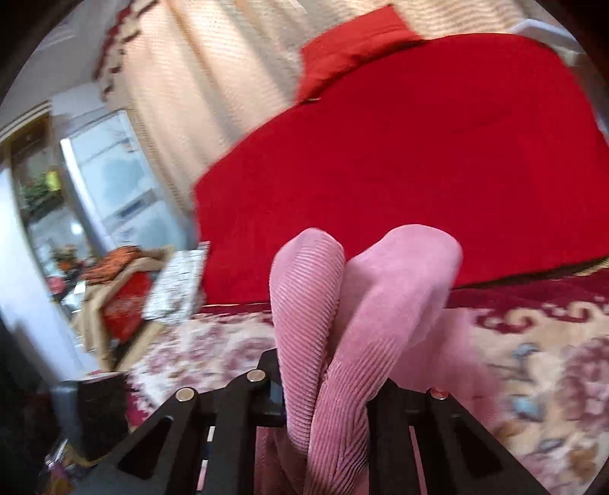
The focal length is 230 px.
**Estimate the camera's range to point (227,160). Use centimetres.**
74.3 cm

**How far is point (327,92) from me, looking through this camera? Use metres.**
0.467 m

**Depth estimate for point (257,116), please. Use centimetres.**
79.0 cm

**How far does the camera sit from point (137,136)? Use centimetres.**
100.7 cm

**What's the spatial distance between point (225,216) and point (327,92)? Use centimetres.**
50.9 cm

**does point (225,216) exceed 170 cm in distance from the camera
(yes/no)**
no

